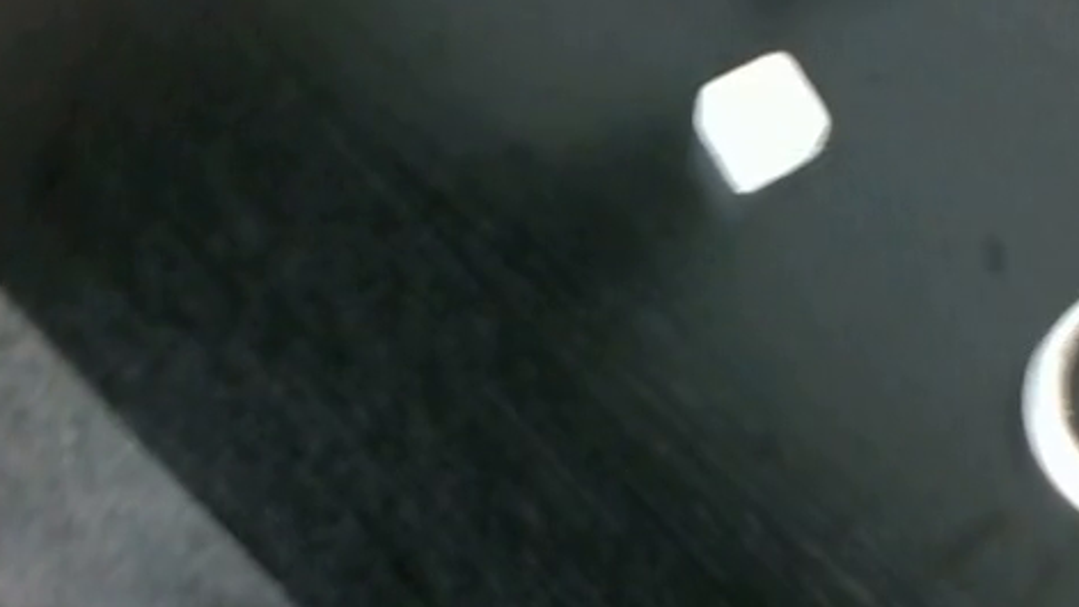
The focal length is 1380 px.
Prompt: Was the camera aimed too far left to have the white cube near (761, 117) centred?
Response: yes

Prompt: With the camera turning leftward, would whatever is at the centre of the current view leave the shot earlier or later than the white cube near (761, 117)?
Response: later

